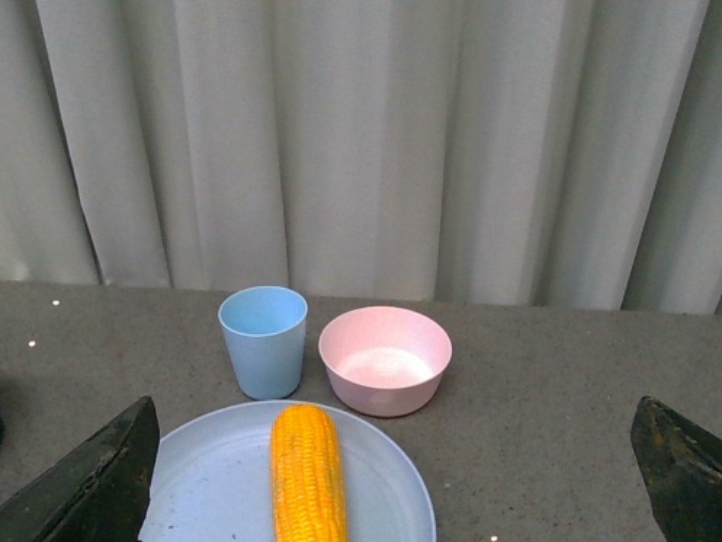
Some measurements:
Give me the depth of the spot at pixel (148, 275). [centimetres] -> That's 68.8 cm.
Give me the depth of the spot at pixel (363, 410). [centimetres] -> That's 50.4 cm.
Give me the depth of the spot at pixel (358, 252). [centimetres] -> That's 65.6 cm.
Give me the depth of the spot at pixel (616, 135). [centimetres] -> That's 59.8 cm.
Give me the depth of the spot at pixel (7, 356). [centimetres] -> That's 57.1 cm.
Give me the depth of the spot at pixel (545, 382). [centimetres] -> That's 55.7 cm.
